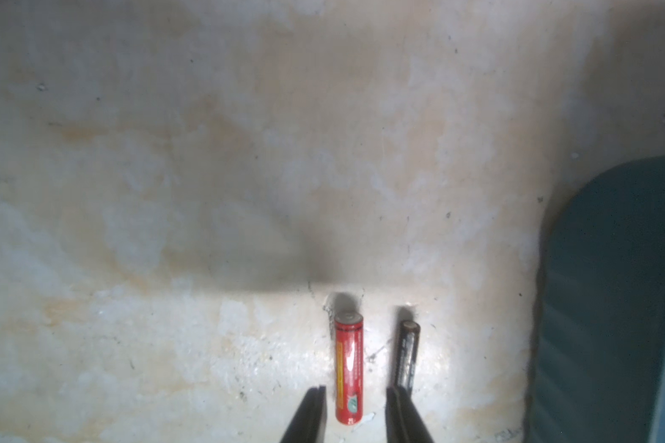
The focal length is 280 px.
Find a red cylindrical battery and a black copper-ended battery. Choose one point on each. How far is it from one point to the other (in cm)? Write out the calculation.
Red cylindrical battery: at (346, 320), depth ≈ 12.5 cm
Black copper-ended battery: at (408, 327), depth ≈ 13.0 cm
Offset in the image plane ≈ 2.8 cm
Depth offset = 13.0 - 12.5 = 0.5 cm
Straight-line distance = √(offset in the image plane² + depth offset²) = √(2.8² + 0.5²) = 2.8 cm
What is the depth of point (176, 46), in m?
0.110
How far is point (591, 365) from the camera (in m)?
0.102
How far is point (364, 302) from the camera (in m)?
0.134
